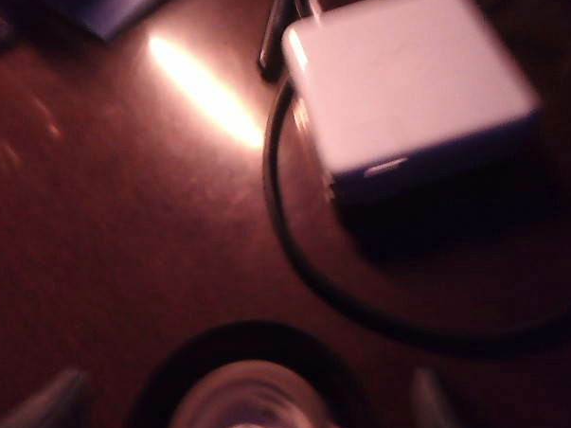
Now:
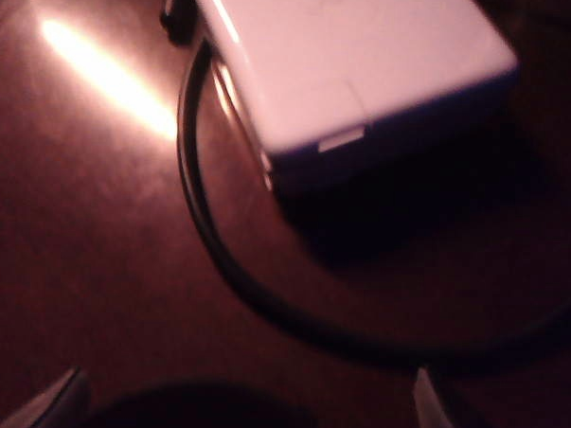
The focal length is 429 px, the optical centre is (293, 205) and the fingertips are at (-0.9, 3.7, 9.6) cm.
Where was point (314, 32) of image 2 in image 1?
[372, 79]
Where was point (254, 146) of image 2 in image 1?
[320, 165]
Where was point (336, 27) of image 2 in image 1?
[389, 76]
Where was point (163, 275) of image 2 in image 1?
[248, 259]
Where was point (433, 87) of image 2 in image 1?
[463, 127]
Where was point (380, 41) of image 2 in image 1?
[424, 88]
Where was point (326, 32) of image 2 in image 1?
[381, 80]
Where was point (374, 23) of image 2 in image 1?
[420, 72]
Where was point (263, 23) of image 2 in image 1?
[332, 72]
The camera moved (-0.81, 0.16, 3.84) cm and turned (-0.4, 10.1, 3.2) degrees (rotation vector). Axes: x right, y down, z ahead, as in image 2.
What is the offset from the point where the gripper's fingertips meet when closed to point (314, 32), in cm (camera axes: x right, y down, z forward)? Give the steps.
Same point in image 1: (372, 79)
Lens distortion: small
Without the rotation = (372, 79) rotated by (0.4, -10.1, -3.2) degrees = (289, 76)
Shift in y = 76 - 32 = 44 px
Pixels from centre = 76 - 205 = -129 px
Depth = (focal length · move down - pixels from centre · move ahead) / shift = (429 · 0.16 - (-129) · 3.84) / 44 = (68.64 - (-495.36)) / 44 = 564 / 44 = 12.8 cm
Right of the camera = (x - centre x) · depth / focal length = (314 - 293) · 12.8 / 429 = 0.6 cm
Down from the camera = (y - centre y) · depth / focal length = (32 - 205) · 12.8 / 429 = -5.2 cm
Offset = (right, down, depth) - fingertips = (0.6, -5.2, 12.8) - (-0.9, 3.7, 9.6) = (1.5, -8.9, 3.2) cm
Between the fingers? no
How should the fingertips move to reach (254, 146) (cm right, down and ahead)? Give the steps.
Same point in image 1: (320, 165)
Lens distortion: small, but the shift is too small to rely on once the turn is undone
Depth ≈ 13.4 cm
Right of the camera = (x - centre x) · depth / focal length = (254 - 293) · 13.4 / 429 = -1.2 cm
Down from the camera = (y - centre y) · depth / focal length = (146 - 205) · 13.4 / 429 = -1.8 cm
Offset = (right, down, depth) - fingertips = (-1.2, -1.8, 13.4) - (-0.9, 3.7, 9.6) = (-0.3, -5.5, 3.8) cm
Between the fingers? no
